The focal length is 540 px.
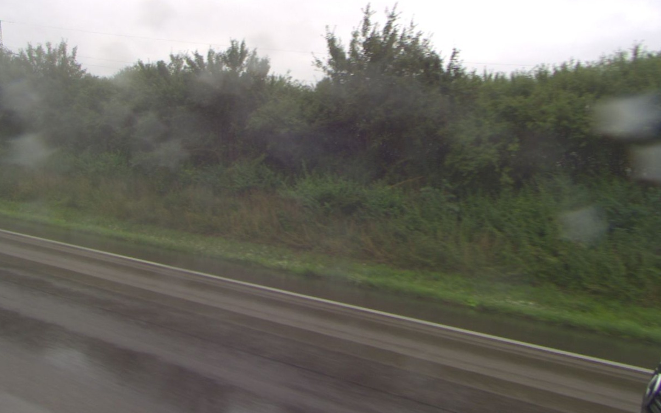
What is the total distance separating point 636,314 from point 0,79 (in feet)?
112

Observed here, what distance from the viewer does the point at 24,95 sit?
2937 cm

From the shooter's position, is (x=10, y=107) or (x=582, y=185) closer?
(x=582, y=185)

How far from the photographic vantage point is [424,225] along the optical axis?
57.9 feet

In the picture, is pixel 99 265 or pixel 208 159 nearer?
pixel 99 265

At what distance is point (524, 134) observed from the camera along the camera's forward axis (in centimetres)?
2012

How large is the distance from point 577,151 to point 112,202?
58.5ft

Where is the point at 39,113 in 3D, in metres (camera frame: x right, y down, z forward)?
(-15.72, -4.85, 27.62)

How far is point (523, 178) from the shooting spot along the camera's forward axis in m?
19.5

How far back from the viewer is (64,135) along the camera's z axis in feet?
93.1

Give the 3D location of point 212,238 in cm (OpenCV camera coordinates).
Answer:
(-430, 113, 1928)

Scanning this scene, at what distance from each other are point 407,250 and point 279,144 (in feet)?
28.3

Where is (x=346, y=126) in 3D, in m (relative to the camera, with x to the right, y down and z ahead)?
(0.60, -3.22, 22.87)

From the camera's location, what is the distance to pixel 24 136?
27.9 metres

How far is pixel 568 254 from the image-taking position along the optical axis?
1533 centimetres

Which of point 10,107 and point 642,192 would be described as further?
point 10,107

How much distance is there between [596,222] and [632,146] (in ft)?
11.0

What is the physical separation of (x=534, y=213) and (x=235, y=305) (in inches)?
461

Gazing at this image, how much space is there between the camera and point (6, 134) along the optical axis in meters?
31.0

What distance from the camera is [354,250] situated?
17.6 meters

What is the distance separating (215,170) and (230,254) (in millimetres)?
7291

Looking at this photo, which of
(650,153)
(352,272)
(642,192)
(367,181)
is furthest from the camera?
(367,181)

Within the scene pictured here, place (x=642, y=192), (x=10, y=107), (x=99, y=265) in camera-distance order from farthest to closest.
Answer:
1. (x=10, y=107)
2. (x=642, y=192)
3. (x=99, y=265)
